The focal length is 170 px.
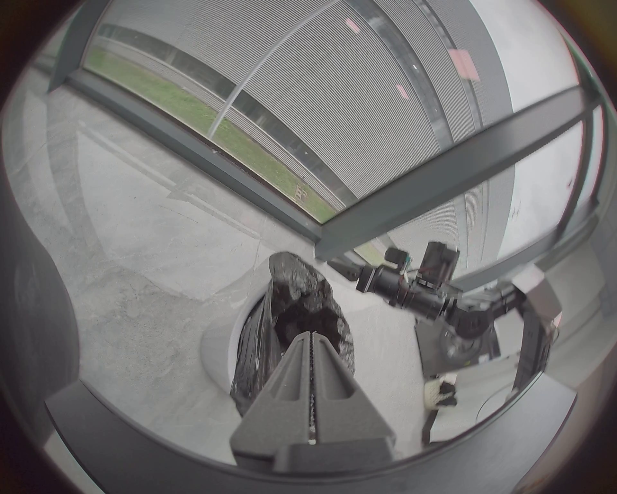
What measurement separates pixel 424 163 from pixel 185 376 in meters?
0.936

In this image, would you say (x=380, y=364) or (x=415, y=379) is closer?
(x=380, y=364)

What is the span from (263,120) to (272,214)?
1.101ft

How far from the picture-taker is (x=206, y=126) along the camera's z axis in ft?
1.390

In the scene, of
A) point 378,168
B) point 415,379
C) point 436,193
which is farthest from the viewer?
point 415,379

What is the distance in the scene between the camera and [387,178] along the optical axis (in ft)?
1.923

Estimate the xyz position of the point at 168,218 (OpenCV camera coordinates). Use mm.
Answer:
(-350, -73, 339)

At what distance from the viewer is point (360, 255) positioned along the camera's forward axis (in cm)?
99.6

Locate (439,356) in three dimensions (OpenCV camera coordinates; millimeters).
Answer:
(1363, 1124, 1253)

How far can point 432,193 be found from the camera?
1.467 ft

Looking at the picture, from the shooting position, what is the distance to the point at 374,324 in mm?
895

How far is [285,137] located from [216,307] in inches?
21.11

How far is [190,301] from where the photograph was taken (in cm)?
31.3

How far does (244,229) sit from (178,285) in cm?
26.4

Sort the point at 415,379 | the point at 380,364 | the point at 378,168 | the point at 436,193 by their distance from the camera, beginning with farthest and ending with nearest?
the point at 415,379
the point at 380,364
the point at 378,168
the point at 436,193

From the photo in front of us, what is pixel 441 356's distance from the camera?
1.241m

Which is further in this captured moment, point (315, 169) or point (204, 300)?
point (315, 169)

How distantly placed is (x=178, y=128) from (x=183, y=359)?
25.76 inches

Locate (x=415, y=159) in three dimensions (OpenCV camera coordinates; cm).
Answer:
(39.4, -32.6, 50.5)

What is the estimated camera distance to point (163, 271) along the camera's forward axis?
292 mm

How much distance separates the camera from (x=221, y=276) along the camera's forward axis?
39.6cm

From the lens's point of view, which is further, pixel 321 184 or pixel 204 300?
pixel 321 184

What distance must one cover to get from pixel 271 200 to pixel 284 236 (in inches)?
5.71
